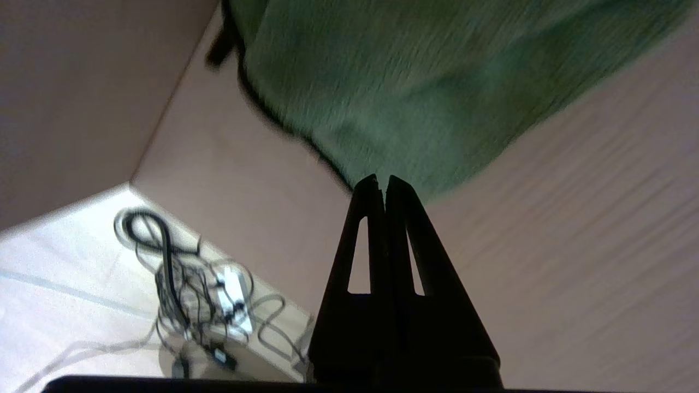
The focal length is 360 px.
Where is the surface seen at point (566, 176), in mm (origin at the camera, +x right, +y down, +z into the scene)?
(116, -13, 190)

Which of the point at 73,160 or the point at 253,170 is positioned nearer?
the point at 73,160

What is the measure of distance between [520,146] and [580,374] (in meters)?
0.161

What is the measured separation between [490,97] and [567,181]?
6.7 centimetres

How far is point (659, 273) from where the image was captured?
202mm

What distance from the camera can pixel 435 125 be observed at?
173 millimetres

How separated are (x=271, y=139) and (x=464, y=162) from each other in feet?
0.350

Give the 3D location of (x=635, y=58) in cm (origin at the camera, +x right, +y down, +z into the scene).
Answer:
(13.3, -6.7, 16.5)

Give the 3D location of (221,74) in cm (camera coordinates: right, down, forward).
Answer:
(-7.0, -6.9, 19.4)

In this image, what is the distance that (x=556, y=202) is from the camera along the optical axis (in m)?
0.195

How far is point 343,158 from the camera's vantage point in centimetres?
18.4

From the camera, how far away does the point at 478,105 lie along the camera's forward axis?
0.171m

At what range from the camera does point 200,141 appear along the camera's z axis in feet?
0.687

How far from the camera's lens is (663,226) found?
0.631 ft

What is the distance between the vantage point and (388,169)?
0.184 m

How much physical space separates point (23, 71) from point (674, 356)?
353 mm

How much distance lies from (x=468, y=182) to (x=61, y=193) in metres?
0.211

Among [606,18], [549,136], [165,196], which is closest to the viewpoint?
[606,18]

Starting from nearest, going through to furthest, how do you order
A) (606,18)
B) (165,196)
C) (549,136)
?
(606,18), (549,136), (165,196)

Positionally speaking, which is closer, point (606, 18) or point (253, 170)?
point (606, 18)

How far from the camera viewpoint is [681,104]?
0.563 feet

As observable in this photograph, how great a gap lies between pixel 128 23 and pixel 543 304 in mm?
259

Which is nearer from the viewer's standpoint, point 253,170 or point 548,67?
point 548,67
